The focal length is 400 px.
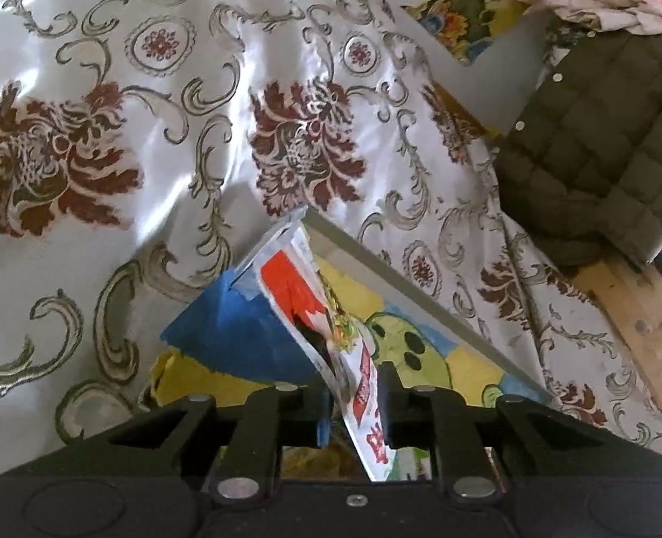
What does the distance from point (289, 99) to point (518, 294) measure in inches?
16.05

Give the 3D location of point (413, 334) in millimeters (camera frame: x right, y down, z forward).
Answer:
(76, 61, 365)

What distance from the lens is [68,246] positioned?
173 mm

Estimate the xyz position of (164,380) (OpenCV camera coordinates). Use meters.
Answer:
(-0.070, 0.046, 0.154)

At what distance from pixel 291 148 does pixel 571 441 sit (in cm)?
36.7

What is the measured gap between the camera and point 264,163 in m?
0.37

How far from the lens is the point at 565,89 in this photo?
64.2 cm

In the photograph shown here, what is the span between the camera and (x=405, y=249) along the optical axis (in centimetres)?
46.1

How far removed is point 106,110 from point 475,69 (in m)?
0.92

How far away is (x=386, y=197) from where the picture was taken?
0.47 m

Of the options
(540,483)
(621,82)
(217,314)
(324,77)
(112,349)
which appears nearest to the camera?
(540,483)

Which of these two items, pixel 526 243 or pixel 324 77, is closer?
pixel 324 77

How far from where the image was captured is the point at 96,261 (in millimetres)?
181

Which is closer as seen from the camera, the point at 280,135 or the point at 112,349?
the point at 112,349

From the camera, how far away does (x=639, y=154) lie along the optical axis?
0.54 m

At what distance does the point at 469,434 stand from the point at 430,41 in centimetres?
98.4

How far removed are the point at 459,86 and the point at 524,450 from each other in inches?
40.45

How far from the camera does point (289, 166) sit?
1.256 ft

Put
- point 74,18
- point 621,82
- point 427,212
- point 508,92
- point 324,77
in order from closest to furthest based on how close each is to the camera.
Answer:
point 74,18 < point 324,77 < point 427,212 < point 621,82 < point 508,92

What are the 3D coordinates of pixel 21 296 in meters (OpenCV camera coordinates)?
(-0.141, 0.012, 0.142)

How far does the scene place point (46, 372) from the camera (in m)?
0.14

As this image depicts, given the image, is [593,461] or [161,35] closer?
[593,461]
